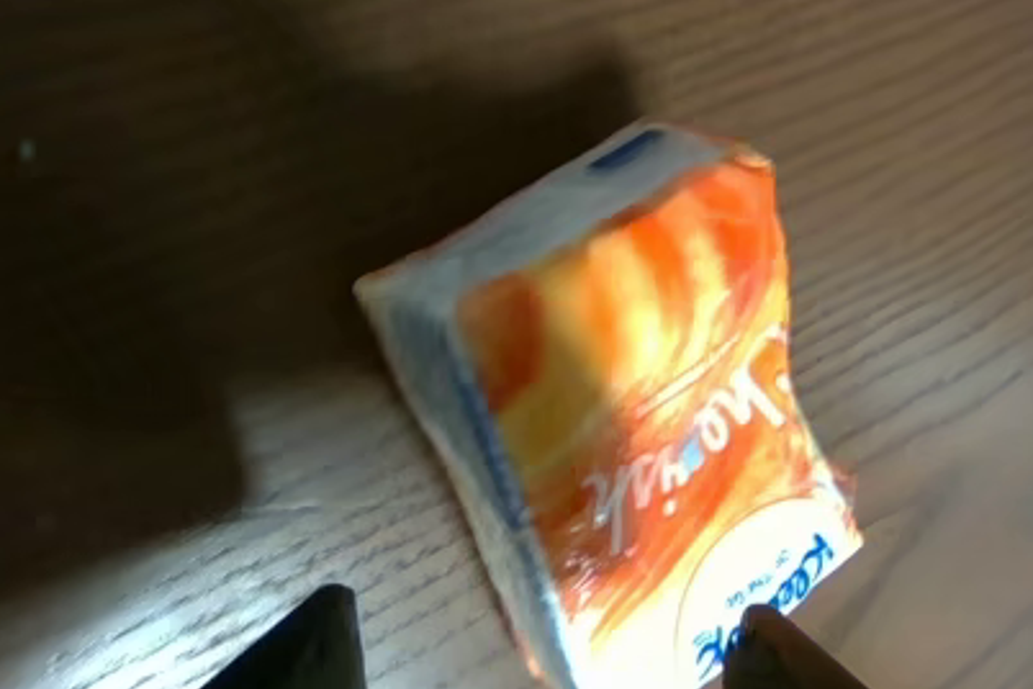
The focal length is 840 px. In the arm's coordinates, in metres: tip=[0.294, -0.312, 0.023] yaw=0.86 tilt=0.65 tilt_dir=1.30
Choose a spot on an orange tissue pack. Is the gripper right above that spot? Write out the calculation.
Orange tissue pack: at (584, 325)
Spot straight below the gripper: (406, 548)
Offset right in the picture: about 0.008 m
Offset up in the picture: about 0.037 m
Picture right, in the arm's axes = (cos(yaw), sin(yaw)) = (cos(0.86), sin(0.86)) = (0.652, 0.758)
Picture up, in the arm's axes = (-sin(yaw), cos(yaw)) = (-0.758, 0.652)
Move = offset right * picture right + offset up * picture up = 0.008 * (0.652, 0.758) + 0.037 * (-0.758, 0.652) = (-0.023, 0.030) m
New position = tip + move = (0.294, -0.312) + (-0.023, 0.030) = (0.271, -0.282) m
Length of the move = sqrt((-0.023)^2 + 0.030^2) = 0.038 m
Lined up (within 0.02 m)? 0.038 >= 0.02, so no
